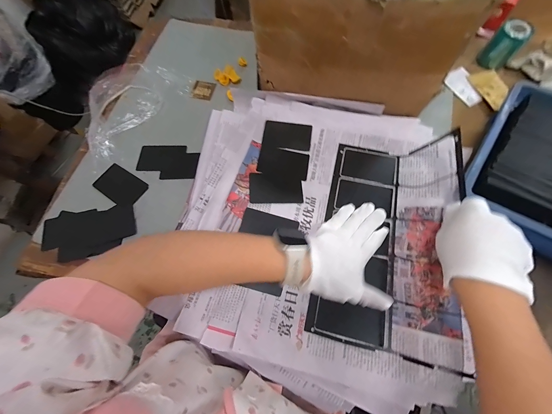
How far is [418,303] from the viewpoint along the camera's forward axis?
314 millimetres

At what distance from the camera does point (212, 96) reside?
18.71 inches

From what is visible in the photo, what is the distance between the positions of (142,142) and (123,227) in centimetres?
16.7

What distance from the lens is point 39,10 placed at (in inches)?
41.46

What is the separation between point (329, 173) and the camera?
40.5 centimetres

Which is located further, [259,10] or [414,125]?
[414,125]

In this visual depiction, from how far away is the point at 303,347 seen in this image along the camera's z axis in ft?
0.981

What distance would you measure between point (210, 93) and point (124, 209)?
0.906 feet

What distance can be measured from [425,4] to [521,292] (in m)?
0.313

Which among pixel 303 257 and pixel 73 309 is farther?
pixel 303 257

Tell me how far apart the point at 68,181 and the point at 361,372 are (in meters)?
0.530

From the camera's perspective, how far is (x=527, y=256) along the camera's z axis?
0.244m

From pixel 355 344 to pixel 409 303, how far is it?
0.092 meters

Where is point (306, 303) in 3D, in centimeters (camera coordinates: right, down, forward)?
(4.1, 13.1, 32.4)

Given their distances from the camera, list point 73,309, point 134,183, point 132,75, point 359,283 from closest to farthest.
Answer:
point 73,309 → point 359,283 → point 134,183 → point 132,75

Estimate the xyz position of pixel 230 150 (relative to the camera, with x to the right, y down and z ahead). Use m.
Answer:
(-0.076, -0.094, 0.401)

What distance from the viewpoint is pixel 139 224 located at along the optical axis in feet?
1.255

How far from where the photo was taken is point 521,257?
0.244 m

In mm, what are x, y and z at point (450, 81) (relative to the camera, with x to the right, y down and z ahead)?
(330, -238, 452)

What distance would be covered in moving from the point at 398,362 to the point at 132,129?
557 mm

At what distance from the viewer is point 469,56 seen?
0.473 m

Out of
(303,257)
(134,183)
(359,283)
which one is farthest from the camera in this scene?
(134,183)

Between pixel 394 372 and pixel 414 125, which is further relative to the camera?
pixel 414 125
